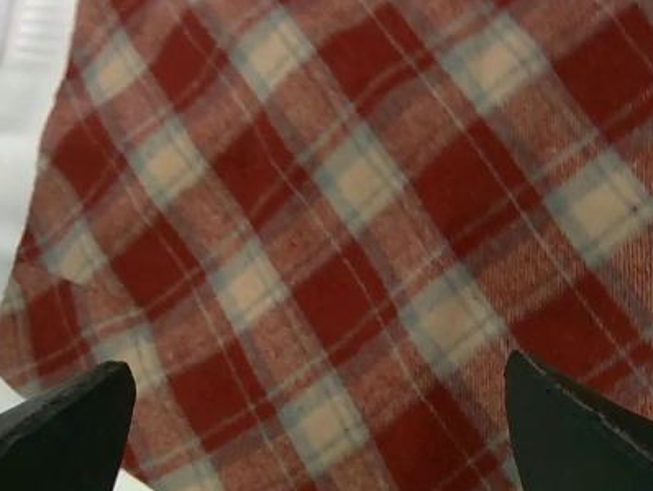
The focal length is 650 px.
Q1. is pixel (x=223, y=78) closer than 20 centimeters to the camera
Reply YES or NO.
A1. NO.

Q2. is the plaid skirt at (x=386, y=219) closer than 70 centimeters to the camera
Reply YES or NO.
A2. YES.

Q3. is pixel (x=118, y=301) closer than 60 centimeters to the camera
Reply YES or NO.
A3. YES.

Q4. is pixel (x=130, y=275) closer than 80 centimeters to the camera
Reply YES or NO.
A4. YES.

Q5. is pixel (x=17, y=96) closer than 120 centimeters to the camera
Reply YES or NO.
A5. YES.

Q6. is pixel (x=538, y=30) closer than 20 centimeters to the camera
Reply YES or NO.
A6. NO.

